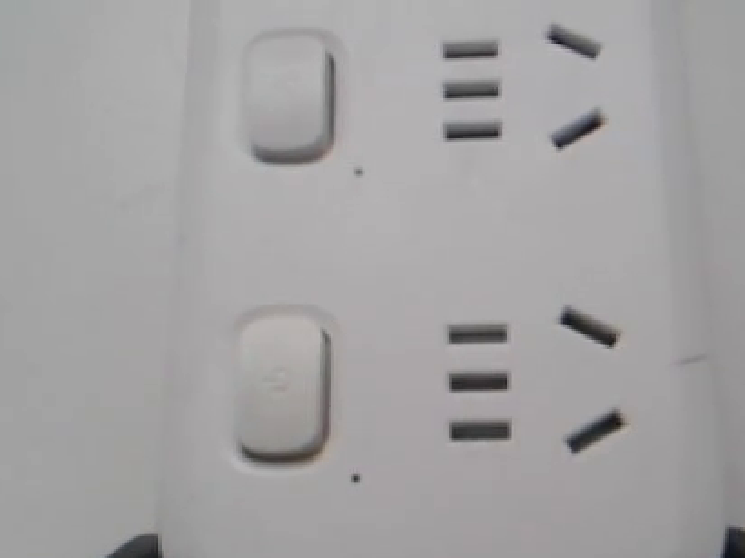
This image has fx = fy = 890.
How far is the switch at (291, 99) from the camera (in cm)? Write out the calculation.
Actual size ≈ 1.1 cm
Endpoints: (244, 99), (333, 99)
Size in pixels = 333 - 244 = 89 px
Distance = focal length · actual size / size in pixels = 890 · 1.1 / 89 = 11.0 cm
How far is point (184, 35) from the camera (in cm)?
16.0
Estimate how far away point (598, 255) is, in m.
0.104
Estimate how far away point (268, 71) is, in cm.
11.2
